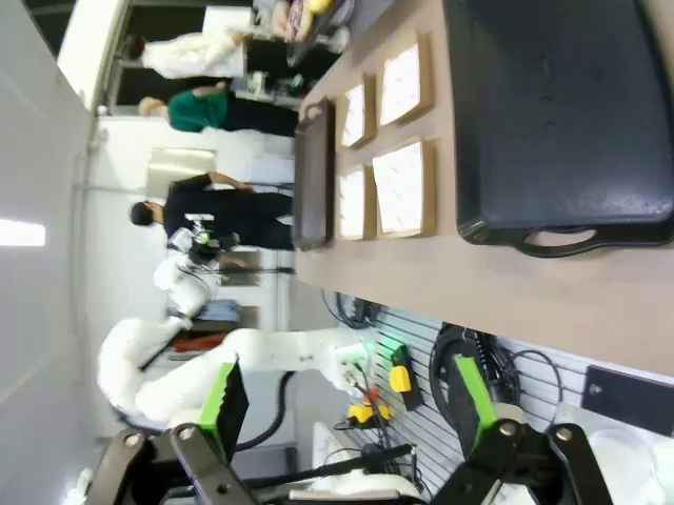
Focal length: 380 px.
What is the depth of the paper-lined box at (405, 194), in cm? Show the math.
Physical size ≈ 14.7 cm
Edges: (403, 146), (407, 237)
Apparent size = √((407 − 403)² + (237 − 146)²) = 91 px
Depth = focal length × physical size ÷ apparent size = 380 × 14.7 ÷ 91 = 61.4 cm
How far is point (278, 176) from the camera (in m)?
4.305
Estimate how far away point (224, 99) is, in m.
2.624
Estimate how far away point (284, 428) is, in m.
4.374
